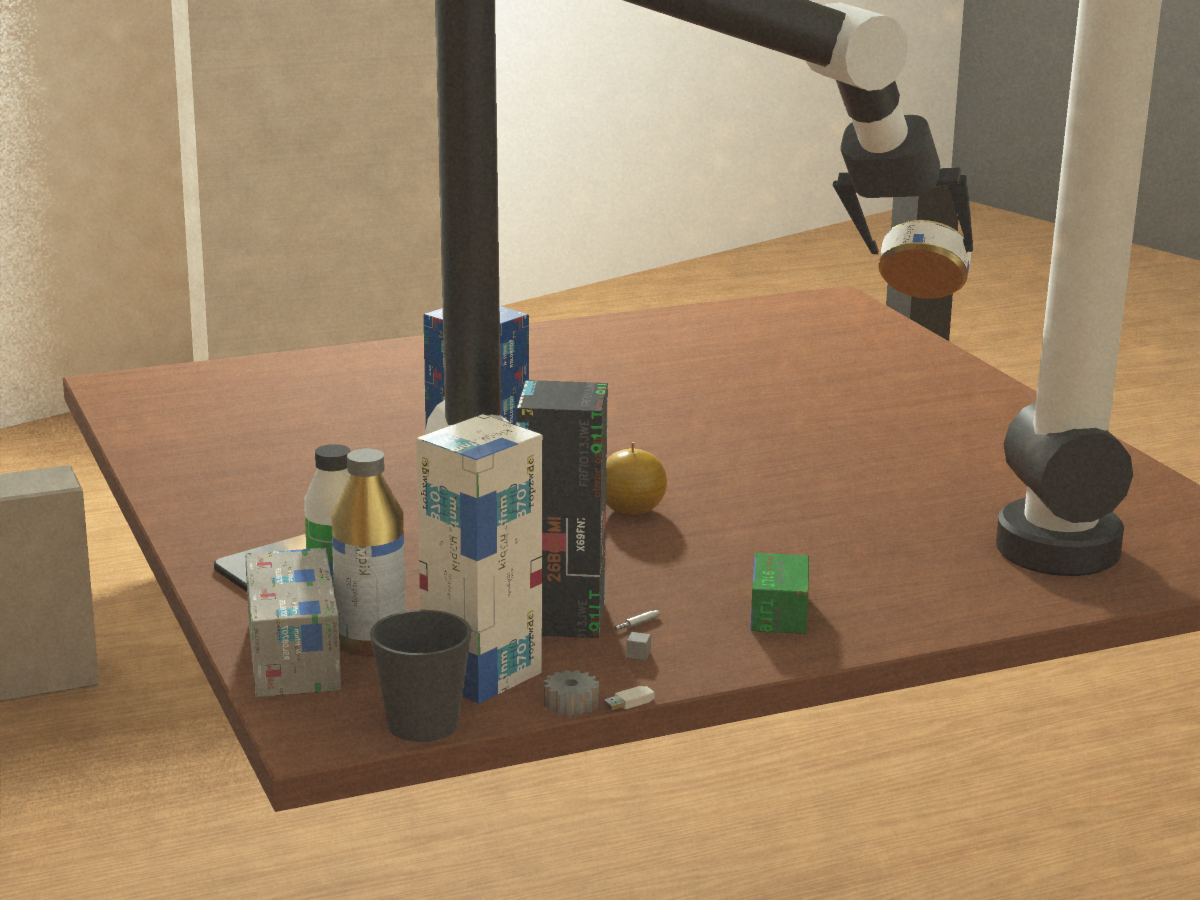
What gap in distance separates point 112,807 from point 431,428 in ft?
3.88

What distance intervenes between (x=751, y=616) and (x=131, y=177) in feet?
8.62

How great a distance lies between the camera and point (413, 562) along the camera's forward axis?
6.349 ft

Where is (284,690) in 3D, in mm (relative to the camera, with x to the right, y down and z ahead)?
(-253, 193, 1693)

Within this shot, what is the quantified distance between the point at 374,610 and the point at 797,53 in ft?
1.91

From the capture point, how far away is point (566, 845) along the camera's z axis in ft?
8.95

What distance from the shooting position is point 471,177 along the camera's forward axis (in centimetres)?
173.3

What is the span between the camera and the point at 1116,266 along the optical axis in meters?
1.84

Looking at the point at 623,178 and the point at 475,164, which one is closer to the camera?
the point at 475,164

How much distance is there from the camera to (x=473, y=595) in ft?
5.42

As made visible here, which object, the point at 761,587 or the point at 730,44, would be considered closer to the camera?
the point at 761,587

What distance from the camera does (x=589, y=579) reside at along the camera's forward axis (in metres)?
1.78

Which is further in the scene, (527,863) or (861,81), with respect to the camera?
(527,863)

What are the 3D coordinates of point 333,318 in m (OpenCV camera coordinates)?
(-0.421, -0.208, 3.335)

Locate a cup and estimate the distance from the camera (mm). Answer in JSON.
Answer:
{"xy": [421, 671], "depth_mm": 1595}

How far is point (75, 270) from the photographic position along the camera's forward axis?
4.10 meters

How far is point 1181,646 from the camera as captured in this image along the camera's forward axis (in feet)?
10.76

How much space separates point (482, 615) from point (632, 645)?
15.7 cm
